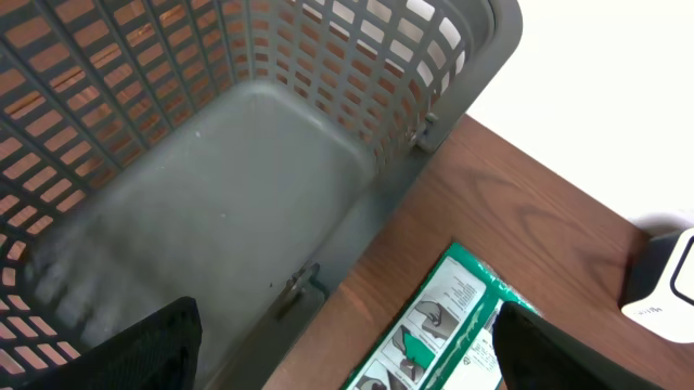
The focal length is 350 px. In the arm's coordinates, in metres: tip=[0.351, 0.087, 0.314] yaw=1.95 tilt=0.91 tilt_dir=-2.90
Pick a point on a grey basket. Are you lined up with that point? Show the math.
Grey basket: at (326, 82)
Spot straight below the gripper: (293, 351)
Gap right in the image ≈ 0.014 m
Gap up in the image ≈ 0.302 m
Image right, in the arm's axes = (cos(yaw), sin(yaw)) = (cos(1.95), sin(1.95)) = (-0.370, 0.929)
Image up, in the arm's axes = (-sin(yaw), cos(yaw)) = (-0.929, -0.370)
Move = gap right · image right + gap up · image up = 0.014 · (-0.370, 0.929) + 0.302 · (-0.929, -0.370) = (-0.286, -0.099) m
Goal = tip + move = (0.351, 0.087) + (-0.286, -0.099) = (0.065, -0.012) m
Length of the move = √((-0.286)² + (-0.099)²) = 0.303 m
Lined up (within 0.02 m)? 0.303 ≥ 0.02, so no
